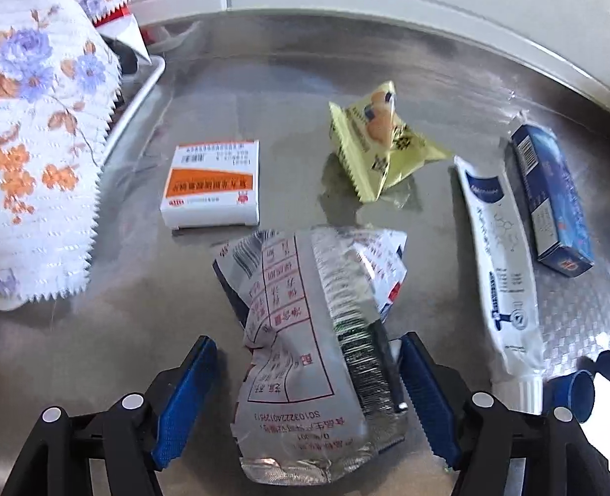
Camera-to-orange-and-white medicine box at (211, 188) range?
approx. 14.6 cm
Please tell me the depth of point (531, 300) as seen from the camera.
approx. 12.9 cm
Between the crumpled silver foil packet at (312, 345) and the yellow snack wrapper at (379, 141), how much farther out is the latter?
approx. 6.8 cm
